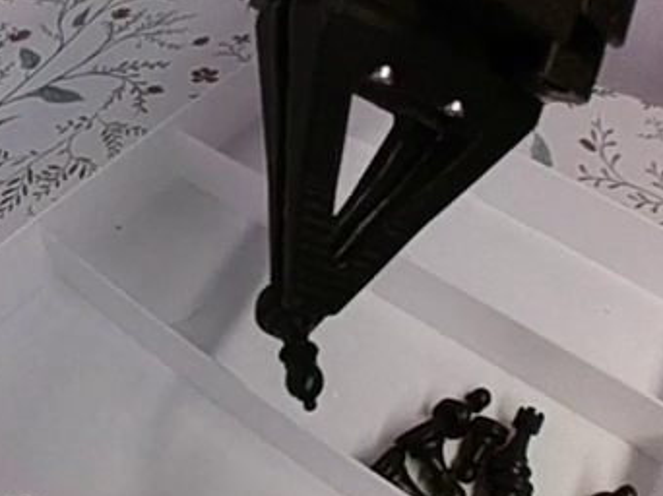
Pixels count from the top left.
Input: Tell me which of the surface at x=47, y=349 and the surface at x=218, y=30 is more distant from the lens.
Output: The surface at x=218, y=30.
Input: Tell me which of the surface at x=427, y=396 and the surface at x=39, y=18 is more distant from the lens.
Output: The surface at x=39, y=18.
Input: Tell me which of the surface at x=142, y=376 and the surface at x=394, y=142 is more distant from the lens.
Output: The surface at x=142, y=376.
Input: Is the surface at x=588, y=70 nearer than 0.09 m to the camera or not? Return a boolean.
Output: False
